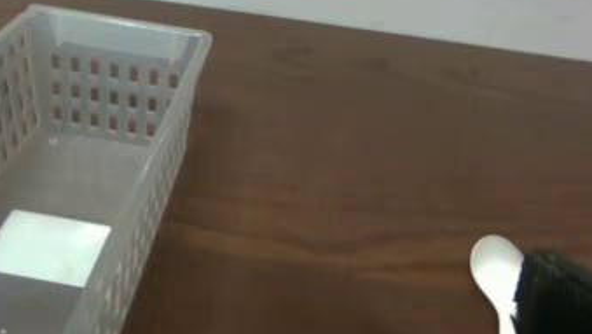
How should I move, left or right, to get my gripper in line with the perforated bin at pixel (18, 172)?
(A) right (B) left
B
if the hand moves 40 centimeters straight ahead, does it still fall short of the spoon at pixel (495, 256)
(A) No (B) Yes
A
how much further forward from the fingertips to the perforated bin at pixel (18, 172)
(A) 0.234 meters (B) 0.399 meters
A
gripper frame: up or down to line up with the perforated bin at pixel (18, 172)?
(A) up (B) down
B
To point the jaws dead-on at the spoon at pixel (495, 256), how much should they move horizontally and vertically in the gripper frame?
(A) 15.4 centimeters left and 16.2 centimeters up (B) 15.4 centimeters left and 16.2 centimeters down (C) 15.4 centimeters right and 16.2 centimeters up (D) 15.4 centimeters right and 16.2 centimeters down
D
